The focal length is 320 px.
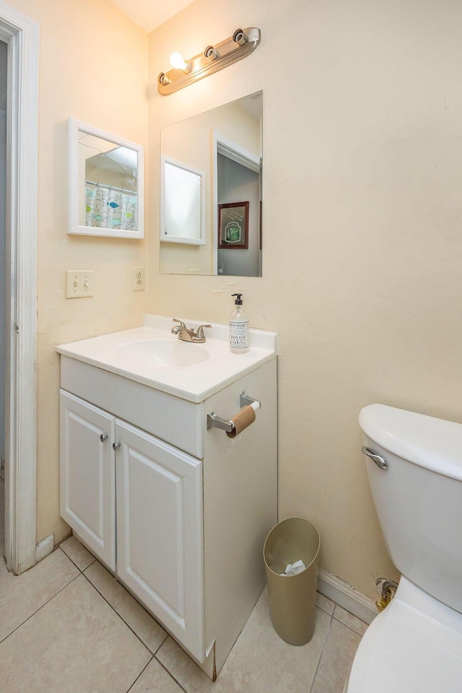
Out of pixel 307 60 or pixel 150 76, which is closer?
pixel 307 60

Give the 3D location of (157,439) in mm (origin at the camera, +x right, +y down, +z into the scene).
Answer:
(-216, 273, 925)

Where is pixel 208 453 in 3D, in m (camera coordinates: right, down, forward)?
(-0.06, 0.29, 0.84)

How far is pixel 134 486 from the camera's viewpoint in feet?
3.28

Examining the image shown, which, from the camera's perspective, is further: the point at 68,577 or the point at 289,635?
the point at 68,577

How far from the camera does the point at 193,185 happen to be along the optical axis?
4.56 feet

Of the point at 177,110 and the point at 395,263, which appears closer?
the point at 395,263

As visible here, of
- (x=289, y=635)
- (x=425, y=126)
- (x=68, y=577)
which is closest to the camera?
(x=425, y=126)

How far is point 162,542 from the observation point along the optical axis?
36.5 inches

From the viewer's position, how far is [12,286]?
1142 millimetres

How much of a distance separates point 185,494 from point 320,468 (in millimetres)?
529

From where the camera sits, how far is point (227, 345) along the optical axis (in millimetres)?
1286

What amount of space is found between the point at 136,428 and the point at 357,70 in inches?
50.4

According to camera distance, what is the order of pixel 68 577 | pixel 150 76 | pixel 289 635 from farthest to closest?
pixel 150 76 > pixel 68 577 > pixel 289 635

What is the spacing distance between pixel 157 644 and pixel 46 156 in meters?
1.73

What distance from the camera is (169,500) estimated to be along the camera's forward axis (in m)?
0.89

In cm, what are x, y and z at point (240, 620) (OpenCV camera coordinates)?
(3, 90, 104)

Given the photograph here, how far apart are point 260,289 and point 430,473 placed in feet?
2.58

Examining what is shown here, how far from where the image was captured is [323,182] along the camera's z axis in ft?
3.39

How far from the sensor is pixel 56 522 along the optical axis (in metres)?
1.34

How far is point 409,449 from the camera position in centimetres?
75

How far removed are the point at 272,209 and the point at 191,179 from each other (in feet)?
1.54

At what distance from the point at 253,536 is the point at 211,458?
1.46ft
